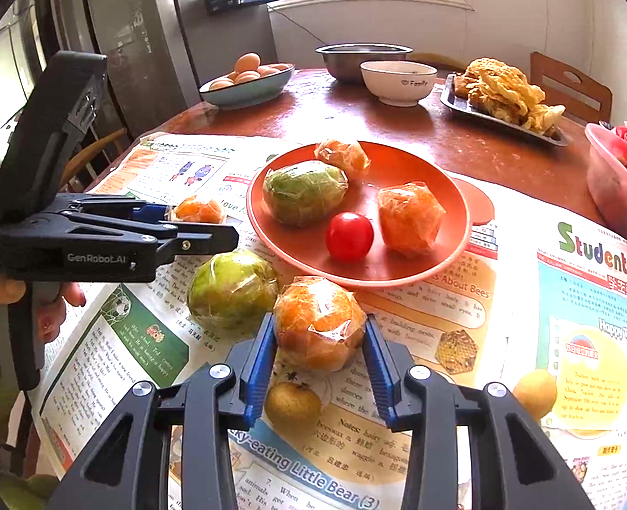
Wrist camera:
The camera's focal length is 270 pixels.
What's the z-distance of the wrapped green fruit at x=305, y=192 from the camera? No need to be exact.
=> Around 16 cm.
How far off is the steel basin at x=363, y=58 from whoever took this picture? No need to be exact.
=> I'd estimate 36 cm.
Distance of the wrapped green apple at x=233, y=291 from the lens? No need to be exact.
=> That's 12 cm.
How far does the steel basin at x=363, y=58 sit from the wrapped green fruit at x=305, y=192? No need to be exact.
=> Looks like 36 cm.
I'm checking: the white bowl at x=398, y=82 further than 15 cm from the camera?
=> Yes
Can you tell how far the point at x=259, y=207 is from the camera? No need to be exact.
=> About 18 cm.
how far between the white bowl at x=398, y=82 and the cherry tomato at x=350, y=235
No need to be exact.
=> I get 27 cm.
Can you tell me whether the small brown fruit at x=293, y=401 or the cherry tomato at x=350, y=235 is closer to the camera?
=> the small brown fruit
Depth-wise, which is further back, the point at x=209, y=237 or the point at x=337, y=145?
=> That's the point at x=337, y=145.
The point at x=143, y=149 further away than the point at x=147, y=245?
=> Yes
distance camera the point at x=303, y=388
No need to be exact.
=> 10 cm from the camera.
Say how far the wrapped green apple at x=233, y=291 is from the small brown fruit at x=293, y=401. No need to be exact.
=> About 6 cm, straight-line.
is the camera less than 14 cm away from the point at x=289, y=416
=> Yes
